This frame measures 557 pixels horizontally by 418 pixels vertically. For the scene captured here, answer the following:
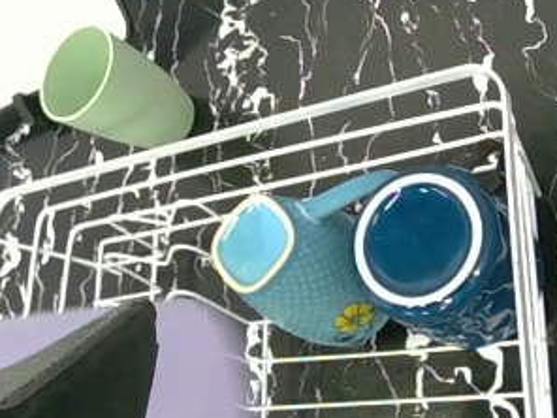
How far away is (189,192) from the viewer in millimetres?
620

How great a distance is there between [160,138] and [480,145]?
10.64 inches

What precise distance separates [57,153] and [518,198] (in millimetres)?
516

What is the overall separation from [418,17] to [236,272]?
0.820ft

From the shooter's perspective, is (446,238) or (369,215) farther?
(369,215)

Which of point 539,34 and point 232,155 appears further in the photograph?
point 232,155

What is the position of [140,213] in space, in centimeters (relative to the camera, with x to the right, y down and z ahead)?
(-11.4, 0.4, 63.7)

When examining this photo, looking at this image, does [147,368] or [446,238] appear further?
[446,238]

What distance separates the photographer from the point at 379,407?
1.541ft

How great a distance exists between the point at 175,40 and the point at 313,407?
358 mm

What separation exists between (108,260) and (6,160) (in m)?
0.204

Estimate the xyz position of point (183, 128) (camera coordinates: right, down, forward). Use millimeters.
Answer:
(-78, -66, 630)

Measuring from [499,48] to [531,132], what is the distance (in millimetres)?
68

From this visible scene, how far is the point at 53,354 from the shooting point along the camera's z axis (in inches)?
4.58

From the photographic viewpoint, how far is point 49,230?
0.710 metres

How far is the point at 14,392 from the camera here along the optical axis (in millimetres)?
101

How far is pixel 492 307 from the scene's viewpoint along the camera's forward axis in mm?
363

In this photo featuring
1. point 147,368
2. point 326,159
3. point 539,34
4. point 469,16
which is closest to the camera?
point 147,368

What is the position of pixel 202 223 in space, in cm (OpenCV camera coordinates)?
(-5.9, 1.1, 59.9)

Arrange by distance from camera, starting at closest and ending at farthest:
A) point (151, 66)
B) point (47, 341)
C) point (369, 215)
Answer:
point (47, 341)
point (369, 215)
point (151, 66)

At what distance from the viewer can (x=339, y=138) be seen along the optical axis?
543mm

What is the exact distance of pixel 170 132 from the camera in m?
0.622

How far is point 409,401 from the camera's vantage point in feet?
1.503
